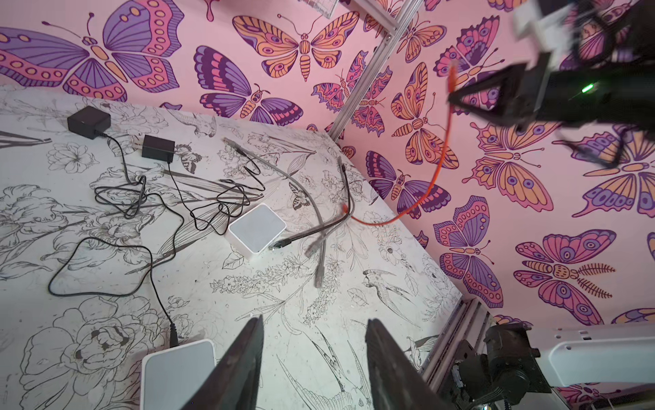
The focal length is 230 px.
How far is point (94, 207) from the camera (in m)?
0.323
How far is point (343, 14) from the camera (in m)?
0.649
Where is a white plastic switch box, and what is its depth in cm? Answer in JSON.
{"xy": [256, 229], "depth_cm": 41.3}
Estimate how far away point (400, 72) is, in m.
0.781
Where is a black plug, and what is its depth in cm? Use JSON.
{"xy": [89, 121], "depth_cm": 37.8}
